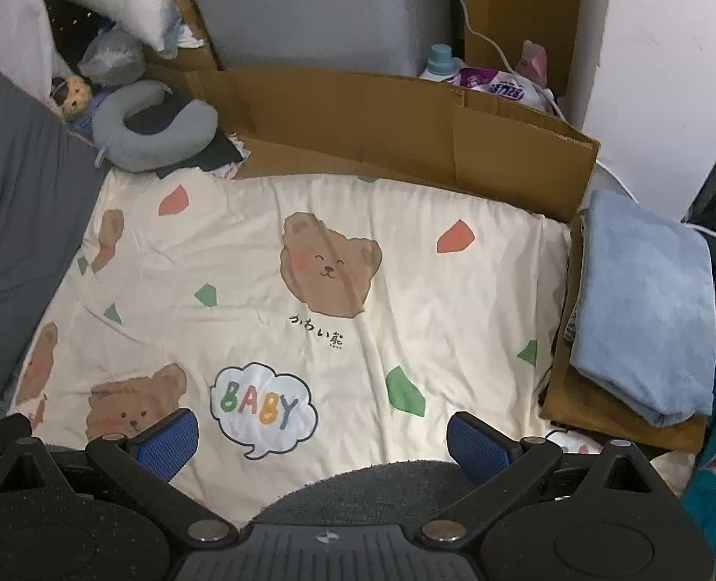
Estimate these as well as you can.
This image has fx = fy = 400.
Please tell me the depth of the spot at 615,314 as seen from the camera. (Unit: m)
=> 0.418 metres
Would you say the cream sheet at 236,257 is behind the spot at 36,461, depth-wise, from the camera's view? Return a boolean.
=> true
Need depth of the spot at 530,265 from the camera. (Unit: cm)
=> 61.9 centimetres
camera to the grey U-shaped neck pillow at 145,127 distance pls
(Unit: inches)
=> 28.6 inches
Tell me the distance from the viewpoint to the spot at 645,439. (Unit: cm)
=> 40.7 centimetres
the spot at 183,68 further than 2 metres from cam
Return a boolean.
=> false
